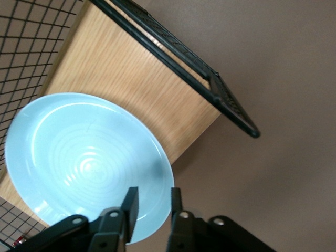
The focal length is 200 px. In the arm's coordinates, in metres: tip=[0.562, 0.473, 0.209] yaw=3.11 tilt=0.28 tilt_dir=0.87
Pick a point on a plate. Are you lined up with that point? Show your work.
Plate: at (84, 163)
Where the gripper would land: (163, 177)
Error right in the picture ≈ -0.088 m
Error up in the picture ≈ 0.003 m
Picture right, in the arm's axes = (cos(yaw), sin(yaw)) = (cos(3.11), sin(3.11)) = (-1.000, 0.032)
Picture up, in the arm's axes = (-sin(yaw), cos(yaw)) = (-0.032, -1.000)
Move = error right × picture right + error up × picture up = -0.088 × (-1.000, 0.032) + 0.003 × (-0.032, -1.000) = (0.088, -0.006) m
New position = tip + move = (0.562, 0.473) + (0.088, -0.006) = (0.650, 0.467) m
Distance to move = √(0.088² + (-0.006)²) = 0.088 m
Lined up (within 0.02 m)? 0.088 ≥ 0.02, so no
